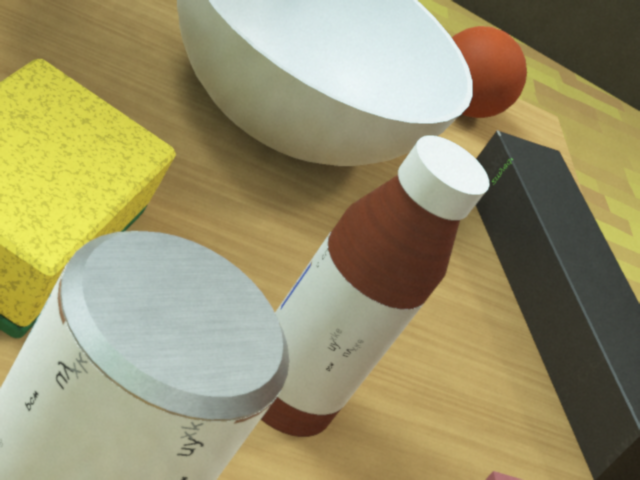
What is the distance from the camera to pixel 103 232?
0.48 metres

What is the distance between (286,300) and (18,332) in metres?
0.10

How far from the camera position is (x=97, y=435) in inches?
12.35

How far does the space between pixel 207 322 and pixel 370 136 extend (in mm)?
278

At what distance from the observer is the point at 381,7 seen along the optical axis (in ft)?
2.33

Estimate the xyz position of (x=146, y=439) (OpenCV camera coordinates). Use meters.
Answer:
(-0.044, 0.050, 0.312)

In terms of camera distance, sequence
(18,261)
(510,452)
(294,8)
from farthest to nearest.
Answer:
(294,8) → (510,452) → (18,261)

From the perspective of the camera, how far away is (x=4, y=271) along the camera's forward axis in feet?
1.46

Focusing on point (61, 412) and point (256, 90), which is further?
point (256, 90)

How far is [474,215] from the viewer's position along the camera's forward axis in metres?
0.70

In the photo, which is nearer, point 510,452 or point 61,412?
point 61,412

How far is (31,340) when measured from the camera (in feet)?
1.09

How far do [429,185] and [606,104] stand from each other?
2.76 meters

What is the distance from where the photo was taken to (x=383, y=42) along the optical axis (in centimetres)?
71.1

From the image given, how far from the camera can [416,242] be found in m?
0.44

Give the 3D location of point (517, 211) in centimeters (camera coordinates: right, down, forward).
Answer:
(10.7, -1.5, 67.1)

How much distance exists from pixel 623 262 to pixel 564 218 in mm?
1918
